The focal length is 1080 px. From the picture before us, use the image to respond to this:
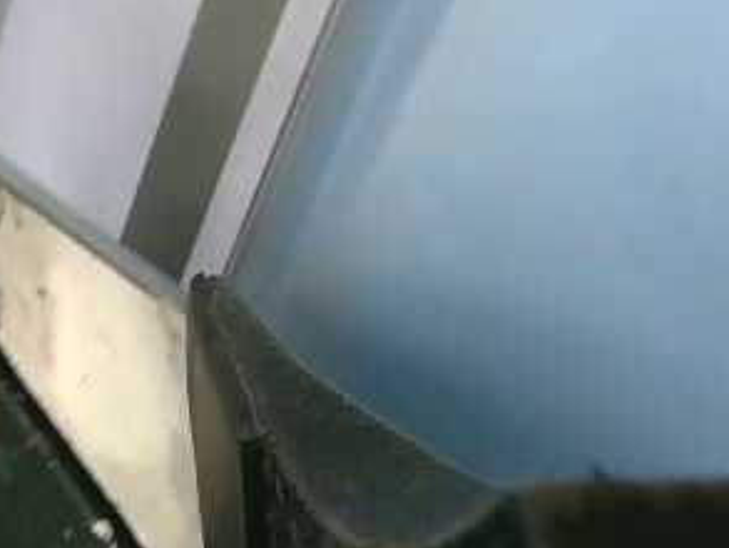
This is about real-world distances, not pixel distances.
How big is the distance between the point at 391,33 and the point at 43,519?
0.124 metres

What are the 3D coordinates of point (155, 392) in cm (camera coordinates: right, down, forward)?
(-3.6, 2.1, 18.7)

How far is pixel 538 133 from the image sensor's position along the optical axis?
0.135 metres

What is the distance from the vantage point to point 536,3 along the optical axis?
0.131m

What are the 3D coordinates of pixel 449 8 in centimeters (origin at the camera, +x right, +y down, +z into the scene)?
(1.0, -3.3, 13.6)

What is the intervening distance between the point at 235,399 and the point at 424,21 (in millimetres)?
62

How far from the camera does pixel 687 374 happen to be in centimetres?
13.3

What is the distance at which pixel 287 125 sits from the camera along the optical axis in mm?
151

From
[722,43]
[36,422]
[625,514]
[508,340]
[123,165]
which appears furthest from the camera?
[36,422]

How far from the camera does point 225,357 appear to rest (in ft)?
0.358

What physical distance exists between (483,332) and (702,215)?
31 millimetres

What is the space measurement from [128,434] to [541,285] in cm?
8.7

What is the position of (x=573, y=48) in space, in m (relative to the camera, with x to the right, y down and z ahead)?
(0.024, -0.026, 0.131)

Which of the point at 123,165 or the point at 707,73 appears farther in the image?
the point at 123,165

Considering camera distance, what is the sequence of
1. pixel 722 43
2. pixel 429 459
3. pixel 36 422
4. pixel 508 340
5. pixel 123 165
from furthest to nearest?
pixel 36 422 > pixel 123 165 > pixel 508 340 > pixel 722 43 > pixel 429 459

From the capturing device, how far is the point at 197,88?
156mm

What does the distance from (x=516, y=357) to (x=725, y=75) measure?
4.2 cm

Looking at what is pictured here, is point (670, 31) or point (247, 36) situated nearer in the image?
point (670, 31)

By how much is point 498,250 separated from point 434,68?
2.4cm

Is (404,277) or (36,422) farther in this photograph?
(36,422)

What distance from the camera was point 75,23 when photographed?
162mm

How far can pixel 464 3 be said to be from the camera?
13.5cm

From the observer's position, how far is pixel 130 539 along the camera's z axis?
20.1 centimetres
